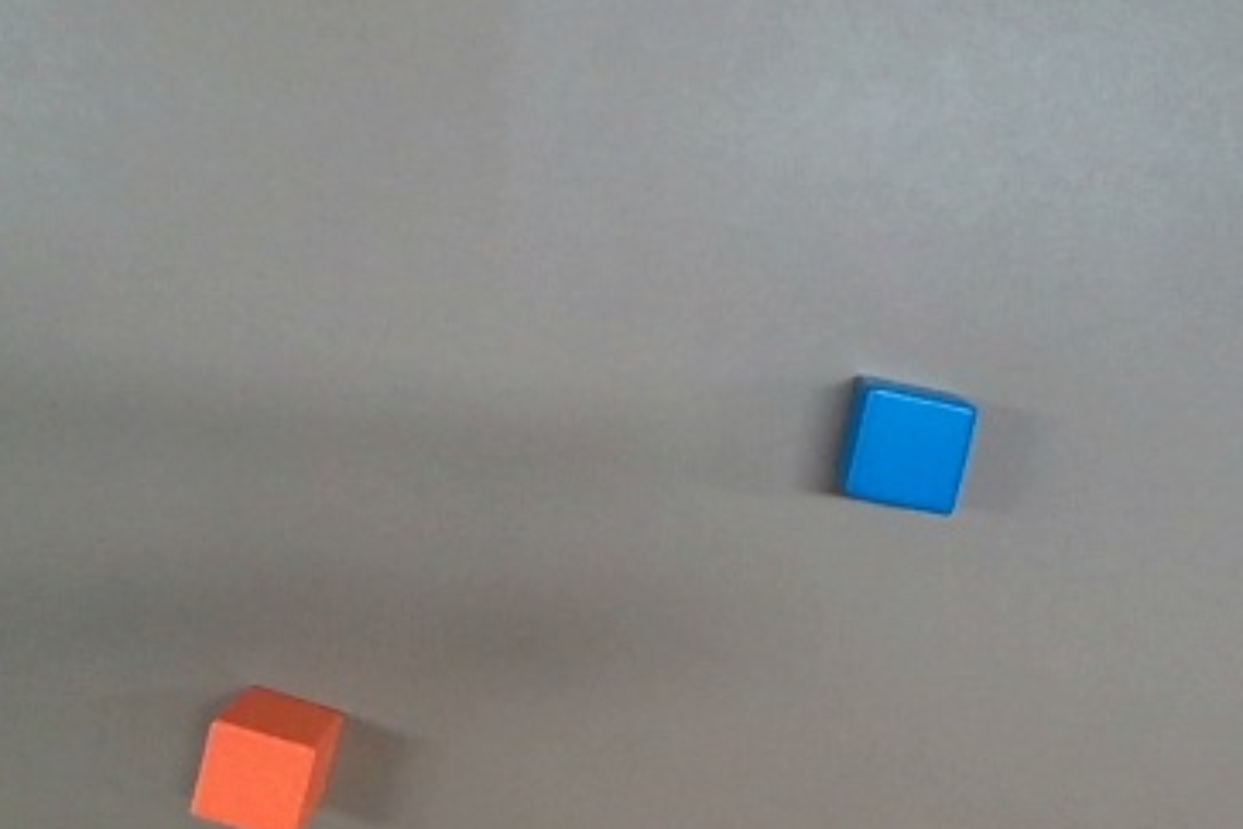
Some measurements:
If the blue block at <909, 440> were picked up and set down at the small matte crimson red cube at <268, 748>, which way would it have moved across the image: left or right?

left

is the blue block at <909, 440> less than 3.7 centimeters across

Nope.

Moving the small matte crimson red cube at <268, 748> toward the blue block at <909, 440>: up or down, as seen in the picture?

up

